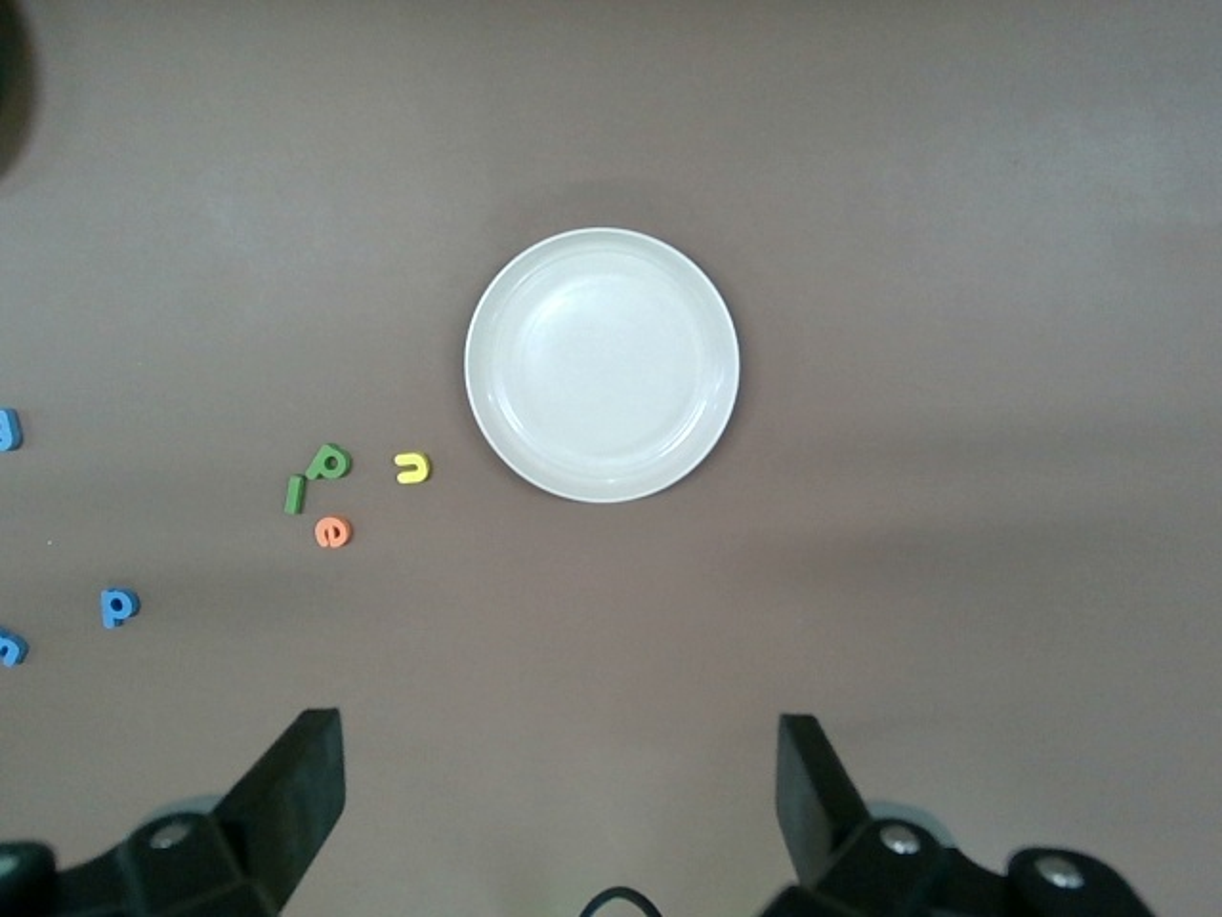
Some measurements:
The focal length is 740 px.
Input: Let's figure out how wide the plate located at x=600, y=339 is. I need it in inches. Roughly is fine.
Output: 8
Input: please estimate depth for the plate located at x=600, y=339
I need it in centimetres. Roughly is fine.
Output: 55
